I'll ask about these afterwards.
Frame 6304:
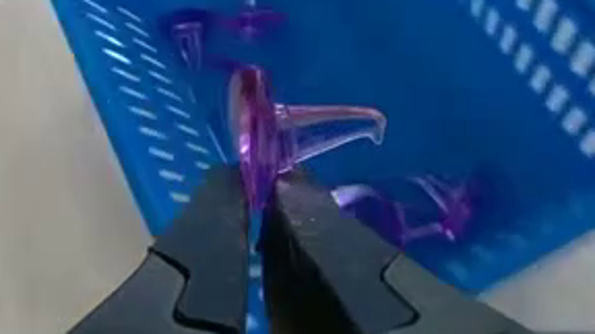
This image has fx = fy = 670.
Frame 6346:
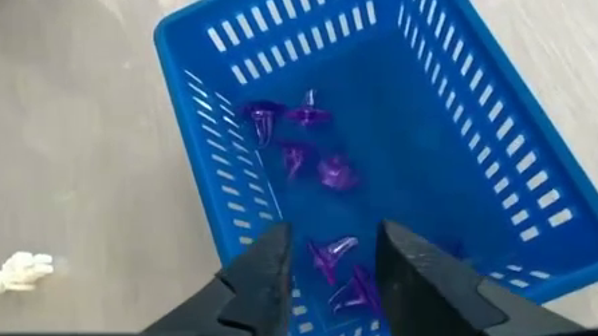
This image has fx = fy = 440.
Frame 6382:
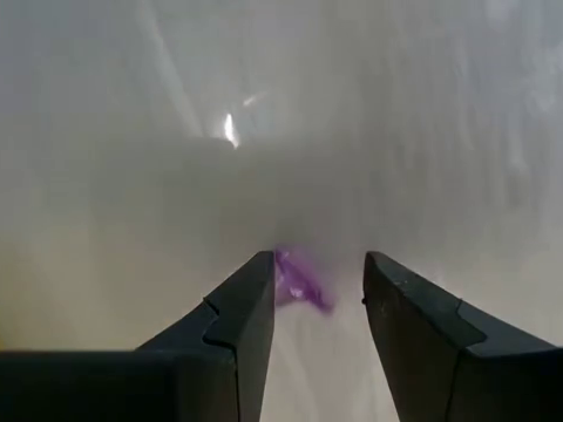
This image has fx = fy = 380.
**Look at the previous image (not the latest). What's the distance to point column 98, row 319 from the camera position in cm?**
21.0cm

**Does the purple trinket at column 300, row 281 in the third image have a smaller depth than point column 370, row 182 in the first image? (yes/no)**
yes

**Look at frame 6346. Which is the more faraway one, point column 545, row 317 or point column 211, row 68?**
point column 211, row 68

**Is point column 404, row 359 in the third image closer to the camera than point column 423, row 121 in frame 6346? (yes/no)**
yes

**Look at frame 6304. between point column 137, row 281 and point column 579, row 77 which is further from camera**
point column 579, row 77

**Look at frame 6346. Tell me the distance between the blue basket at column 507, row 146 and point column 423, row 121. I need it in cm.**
4.9cm

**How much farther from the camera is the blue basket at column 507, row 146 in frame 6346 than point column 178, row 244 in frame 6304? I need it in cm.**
8.0cm

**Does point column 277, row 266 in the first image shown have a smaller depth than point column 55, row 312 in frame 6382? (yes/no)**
yes

